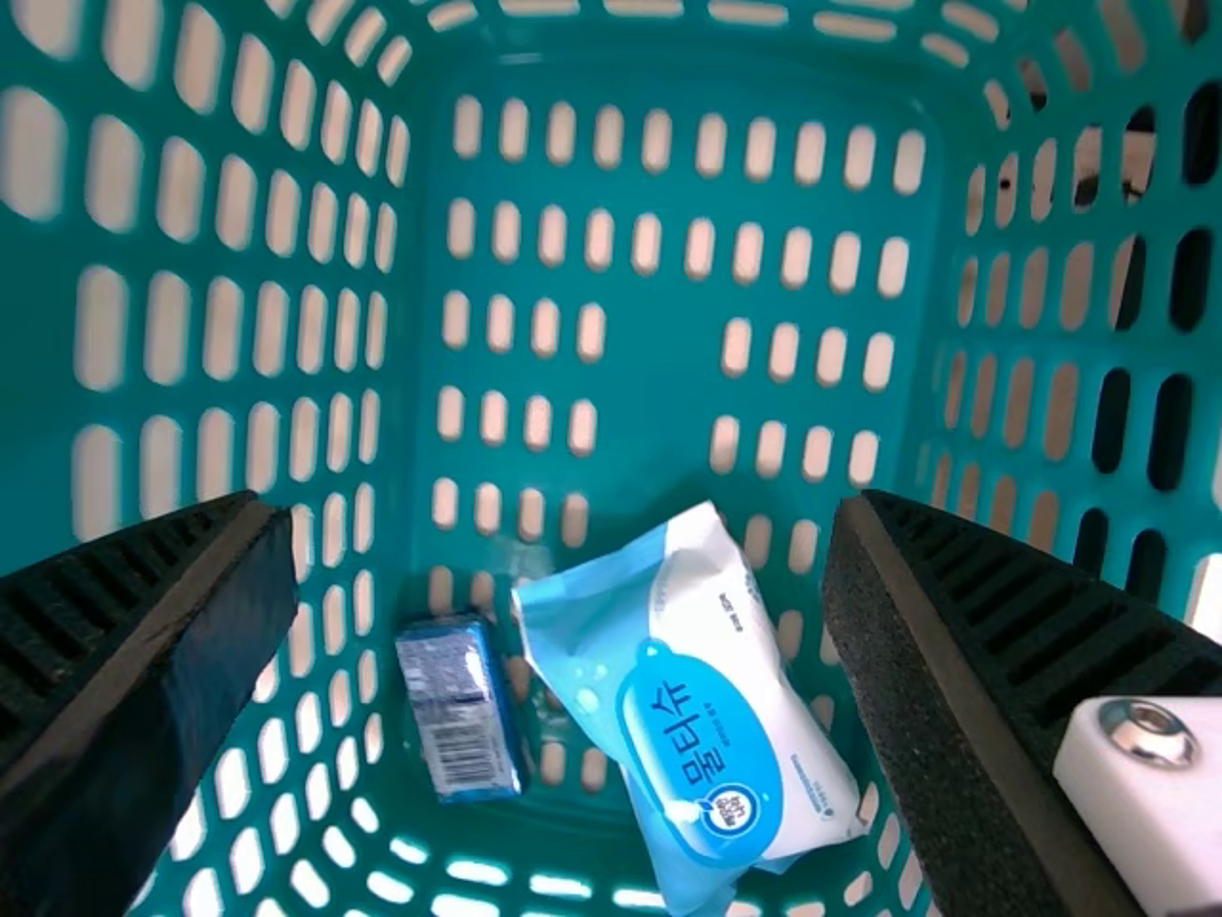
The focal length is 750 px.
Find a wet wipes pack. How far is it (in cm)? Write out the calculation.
Position in the image: (652, 640)
Opposite edges: (609, 756), (781, 670)
Size in the image = √((781 − 609)² + (756 − 670)²) = 192 px
Physical size ≈ 6.7 cm
Depth = focal length × physical size ÷ size in the image = 750 × 6.7 ÷ 192 = 26.2 cm
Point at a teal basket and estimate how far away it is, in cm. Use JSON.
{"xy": [489, 281], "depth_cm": 28.8}
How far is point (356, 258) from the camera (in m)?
0.243
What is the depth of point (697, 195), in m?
0.277
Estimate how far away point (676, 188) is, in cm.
27.7
